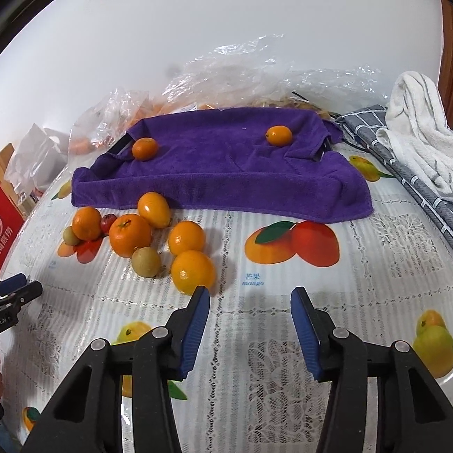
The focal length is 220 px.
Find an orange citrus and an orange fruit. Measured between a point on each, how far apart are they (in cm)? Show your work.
Orange citrus: pixel (186, 236), depth ≈ 16.6 cm
Orange fruit: pixel (130, 231), depth ≈ 16.6 cm
Difference across the image ≈ 5.3 cm
Depth difference = 16.6 - 16.6 = 0.0 cm
Total distance = sqrt(difference across the image^2 + depth difference^2) = sqrt(5.3^2 + 0.0^2) = 5.3 cm
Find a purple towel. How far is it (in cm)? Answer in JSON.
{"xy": [215, 159], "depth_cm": 26.8}
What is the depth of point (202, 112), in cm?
32.3
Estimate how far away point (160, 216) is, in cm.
19.3
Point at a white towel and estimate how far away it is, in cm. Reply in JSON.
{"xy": [420, 145], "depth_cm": 20.1}
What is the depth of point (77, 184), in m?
0.21
